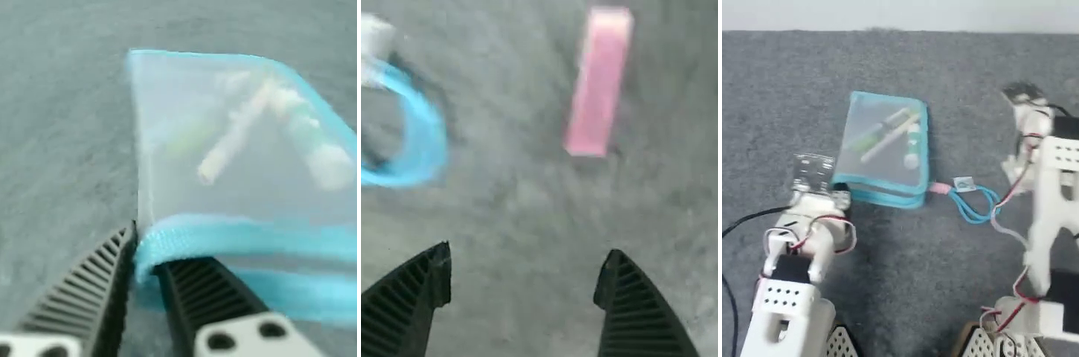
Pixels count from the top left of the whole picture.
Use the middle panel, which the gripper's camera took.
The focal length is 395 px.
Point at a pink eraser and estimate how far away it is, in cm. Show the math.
Location: (597, 79)
Edges: (585, 155), (612, 6)
Size in the image = sqrt((612 - 585)**2 + (155 - 6)**2) = 151 px
Physical size ~ 6.5 cm
Distance from the camera = focal length * physical size / size in the image = 395 * 6.5 / 151 = 17.0 cm
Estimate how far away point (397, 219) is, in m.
0.205
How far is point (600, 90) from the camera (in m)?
0.170
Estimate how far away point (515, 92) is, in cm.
18.5
